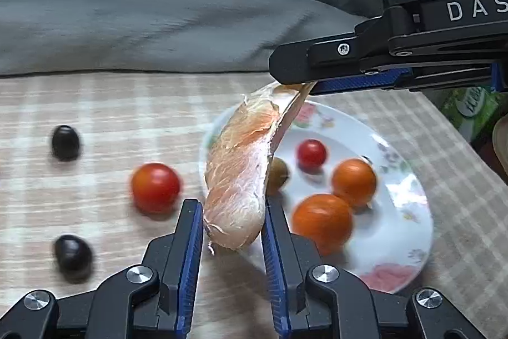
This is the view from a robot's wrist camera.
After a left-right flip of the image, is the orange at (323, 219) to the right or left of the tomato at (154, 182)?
left

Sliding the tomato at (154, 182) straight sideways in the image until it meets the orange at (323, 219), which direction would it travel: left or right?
right

